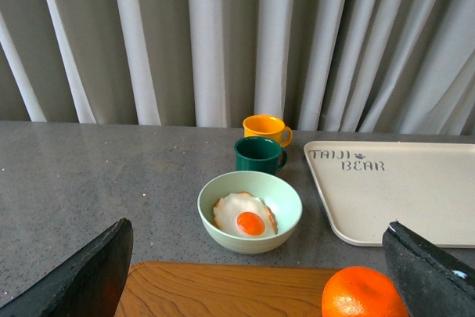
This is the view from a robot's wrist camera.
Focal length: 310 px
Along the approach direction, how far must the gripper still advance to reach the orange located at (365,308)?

It's 3.4 inches.

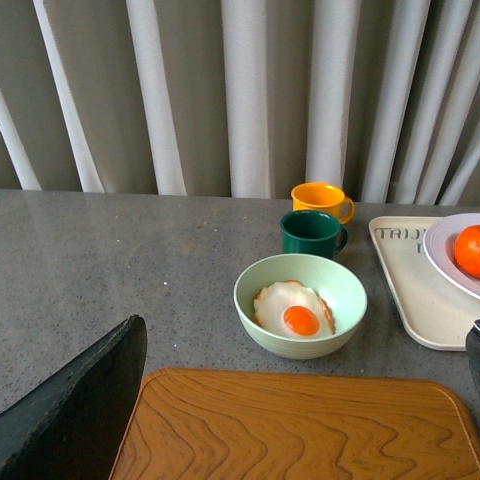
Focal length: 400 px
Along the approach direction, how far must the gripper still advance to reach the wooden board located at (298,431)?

It's 4.9 inches.

